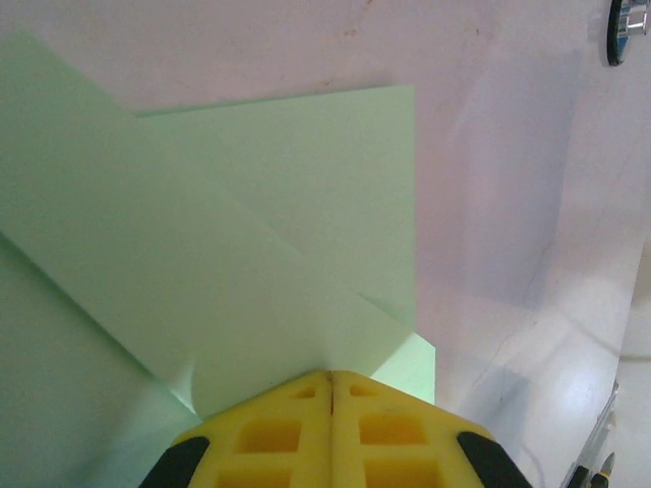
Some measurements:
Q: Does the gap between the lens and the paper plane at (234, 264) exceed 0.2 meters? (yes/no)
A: No
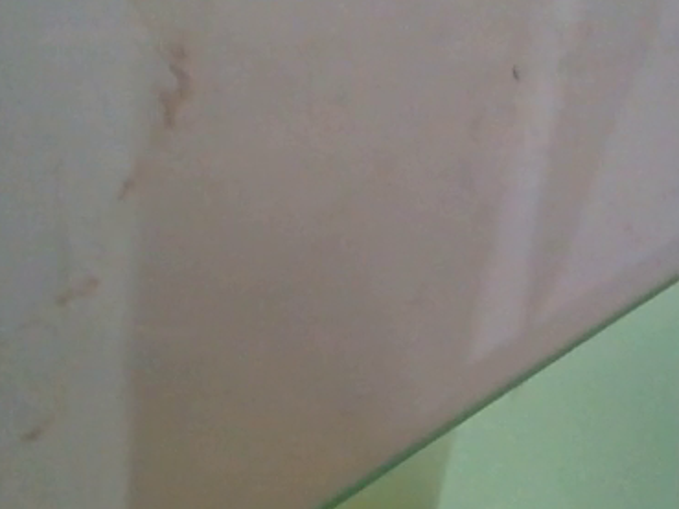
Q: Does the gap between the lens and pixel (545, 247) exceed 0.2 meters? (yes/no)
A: No
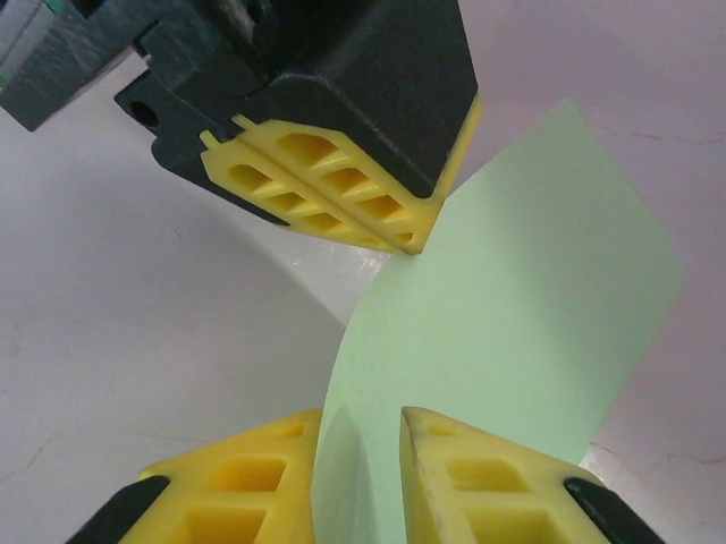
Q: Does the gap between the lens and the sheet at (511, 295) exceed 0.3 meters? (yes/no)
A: No
